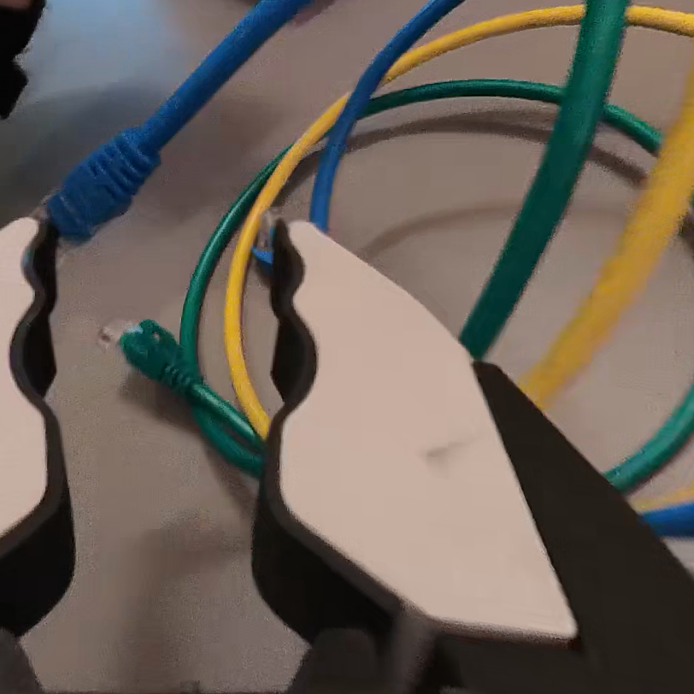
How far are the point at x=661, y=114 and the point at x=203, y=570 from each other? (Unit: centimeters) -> Around 21.4 centimetres.
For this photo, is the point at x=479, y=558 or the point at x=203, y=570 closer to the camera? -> the point at x=479, y=558
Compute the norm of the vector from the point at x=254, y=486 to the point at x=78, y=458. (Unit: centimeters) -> Straight line: 6.8 centimetres.
